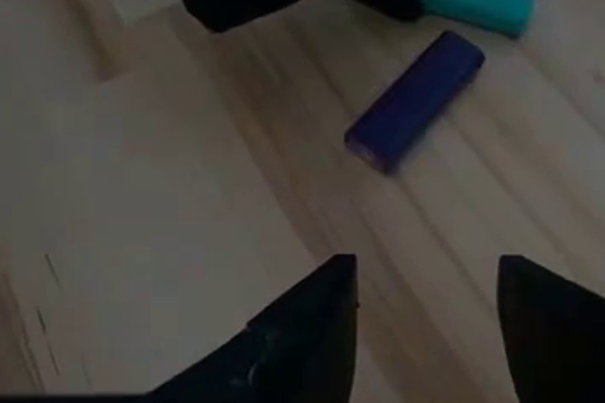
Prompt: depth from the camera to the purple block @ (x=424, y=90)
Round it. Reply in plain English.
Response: The purple block @ (x=424, y=90) has a depth from the camera of 26 centimeters.

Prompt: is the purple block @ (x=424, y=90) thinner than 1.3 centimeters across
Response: no

